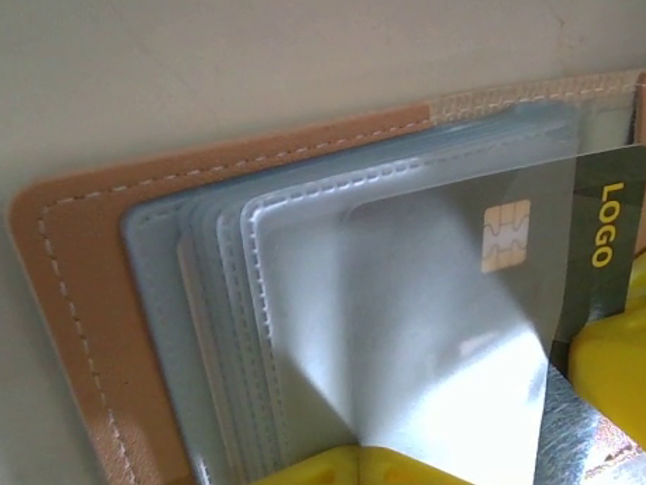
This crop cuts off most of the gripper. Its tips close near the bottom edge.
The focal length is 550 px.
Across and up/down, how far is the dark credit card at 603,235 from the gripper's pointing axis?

42 mm to the right, 36 mm up.

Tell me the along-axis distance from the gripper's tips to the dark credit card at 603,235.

Roughly 20 mm.

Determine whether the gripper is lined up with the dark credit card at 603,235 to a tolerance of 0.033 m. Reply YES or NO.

NO.

